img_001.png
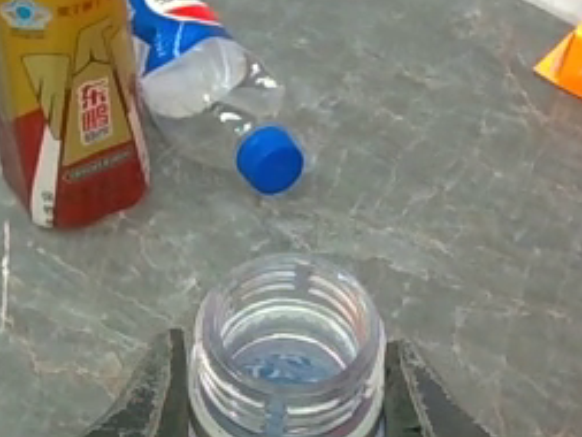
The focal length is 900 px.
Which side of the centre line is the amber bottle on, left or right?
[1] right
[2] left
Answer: 2
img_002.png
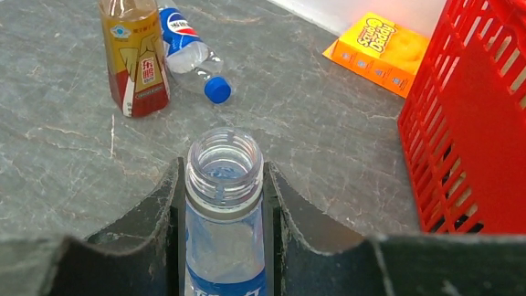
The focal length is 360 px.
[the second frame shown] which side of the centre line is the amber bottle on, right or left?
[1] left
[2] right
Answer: 1
